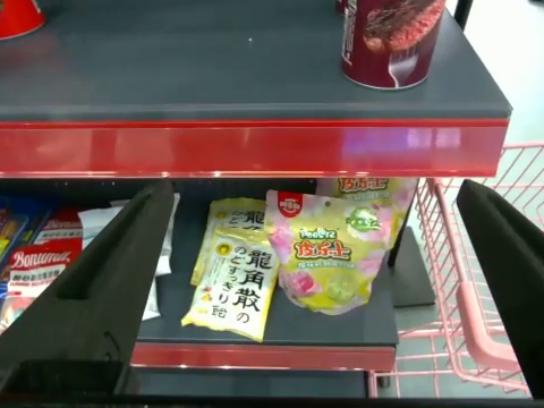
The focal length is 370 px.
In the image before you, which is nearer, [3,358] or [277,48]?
[3,358]

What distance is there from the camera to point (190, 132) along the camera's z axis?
255 millimetres

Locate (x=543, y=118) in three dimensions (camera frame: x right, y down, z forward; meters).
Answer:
(1.351, -0.426, 1.793)

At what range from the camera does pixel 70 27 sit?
37.6 centimetres

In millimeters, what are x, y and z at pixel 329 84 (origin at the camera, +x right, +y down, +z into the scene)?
(41, -86, 266)

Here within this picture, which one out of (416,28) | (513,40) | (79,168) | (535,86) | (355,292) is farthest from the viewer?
(513,40)

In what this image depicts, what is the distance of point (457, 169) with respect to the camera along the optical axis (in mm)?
254

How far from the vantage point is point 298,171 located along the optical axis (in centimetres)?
26.0

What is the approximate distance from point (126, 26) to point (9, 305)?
1.648 ft

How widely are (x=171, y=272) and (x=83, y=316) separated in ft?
1.978

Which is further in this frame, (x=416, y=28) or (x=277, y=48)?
(x=277, y=48)

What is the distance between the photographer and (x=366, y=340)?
1.821 feet

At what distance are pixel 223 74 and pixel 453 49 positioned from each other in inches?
7.24

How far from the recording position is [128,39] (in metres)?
0.348

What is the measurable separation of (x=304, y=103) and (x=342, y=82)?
0.040m

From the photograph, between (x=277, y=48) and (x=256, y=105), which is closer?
(x=256, y=105)

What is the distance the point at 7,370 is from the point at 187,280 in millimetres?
596

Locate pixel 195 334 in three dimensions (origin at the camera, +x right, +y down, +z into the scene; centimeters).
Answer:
(-11.8, 20.2, 57.6)

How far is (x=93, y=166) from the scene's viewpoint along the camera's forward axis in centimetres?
27.0

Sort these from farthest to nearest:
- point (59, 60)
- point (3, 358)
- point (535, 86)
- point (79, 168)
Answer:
1. point (535, 86)
2. point (59, 60)
3. point (79, 168)
4. point (3, 358)

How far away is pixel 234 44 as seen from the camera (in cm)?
32.4

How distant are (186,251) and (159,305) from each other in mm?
109

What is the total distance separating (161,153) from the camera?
262 millimetres
